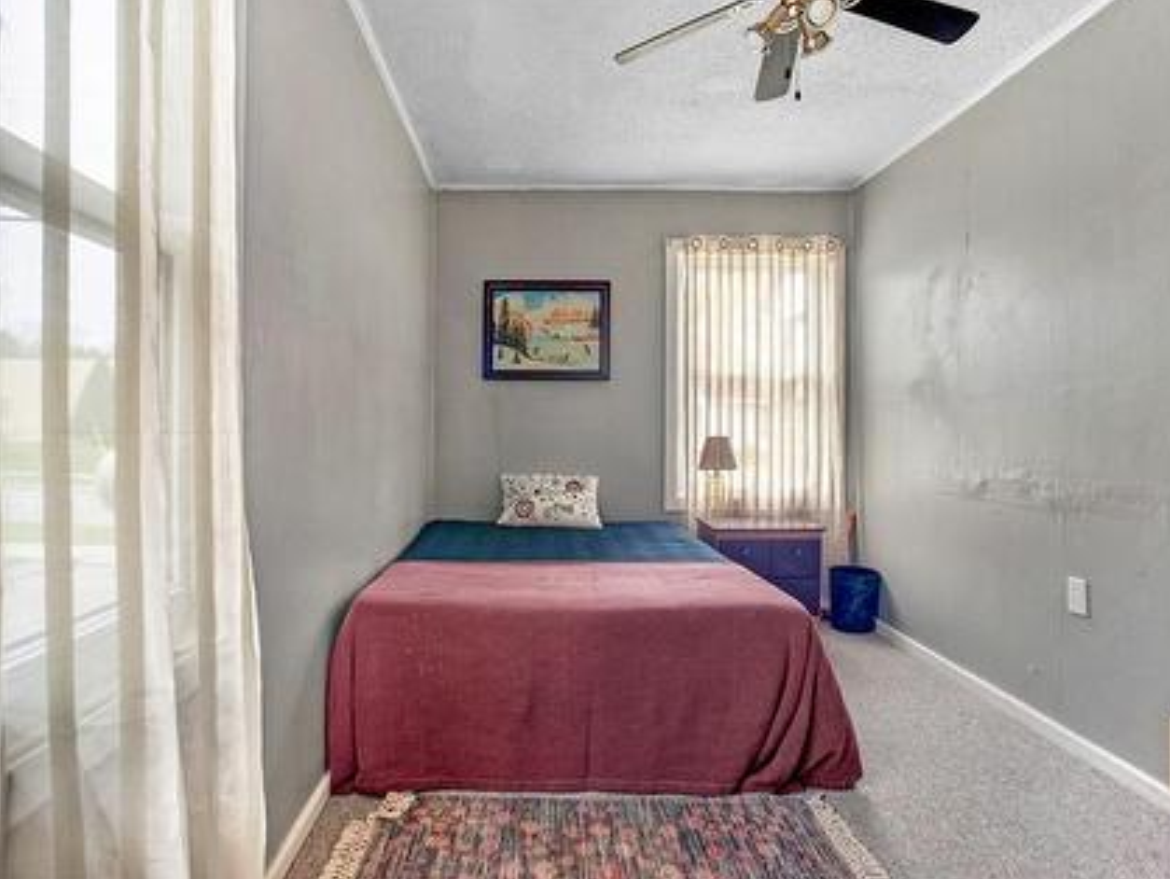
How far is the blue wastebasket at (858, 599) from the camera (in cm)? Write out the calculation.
Opposite edges: (855, 564), (855, 633)
Actual span ≈ 37.6 cm
Span in pixels = 633 - 564 = 69 px
Focal length ≈ 670 px
Distance = focal length × actual span / span in pixels = 670 × 37.6 / 69 = 365.1 cm
